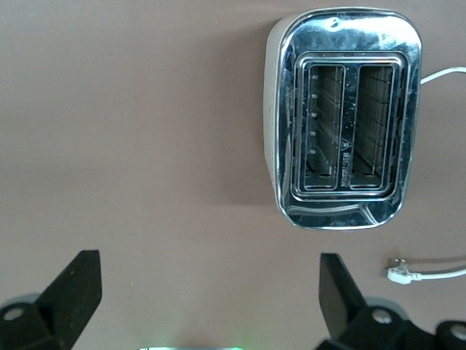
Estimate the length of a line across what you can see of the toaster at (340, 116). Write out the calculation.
Physical size: about 24.2 cm
Edges: (336, 228), (345, 9)
Size in the image = sqrt((345 - 336)^2 + (228 - 9)^2) = 219 px
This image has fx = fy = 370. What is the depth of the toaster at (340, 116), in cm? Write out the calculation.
Distance = focal length * physical size / size in the image = 370 * 24.2 / 219 = 40.9 cm
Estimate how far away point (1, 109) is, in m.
0.57
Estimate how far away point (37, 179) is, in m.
0.60
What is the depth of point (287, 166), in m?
0.42
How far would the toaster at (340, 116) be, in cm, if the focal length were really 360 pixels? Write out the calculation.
Distance = focal length * physical size / size in the image = 360 * 24.2 / 219 = 39.8 cm
